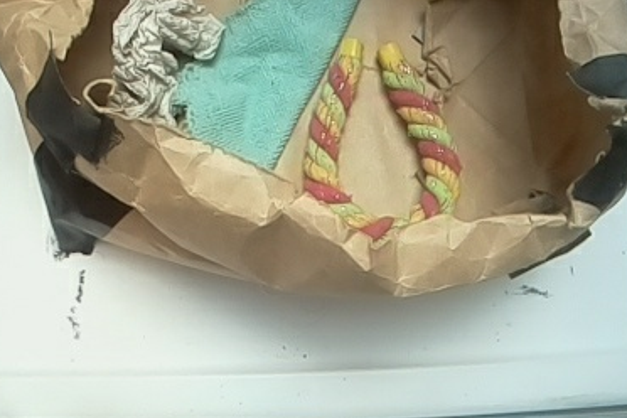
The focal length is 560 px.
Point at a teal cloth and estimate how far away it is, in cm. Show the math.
Position in the image: (273, 49)
Edges: (224, 26), (321, 78)
Span in the image = sqrt((321 - 224)**2 + (78 - 26)**2) = 110 px
True span ~ 5.8 cm
Distance from the camera = focal length * true span / span in the image = 560 * 5.8 / 110 = 29.5 cm
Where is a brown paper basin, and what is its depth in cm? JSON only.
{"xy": [238, 209], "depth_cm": 18.1}
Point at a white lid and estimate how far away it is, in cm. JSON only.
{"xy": [287, 344], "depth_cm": 29.1}
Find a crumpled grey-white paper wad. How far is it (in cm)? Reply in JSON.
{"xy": [155, 42], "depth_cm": 25.7}
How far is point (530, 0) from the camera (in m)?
0.288
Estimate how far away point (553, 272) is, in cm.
29.0
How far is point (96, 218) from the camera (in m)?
0.238
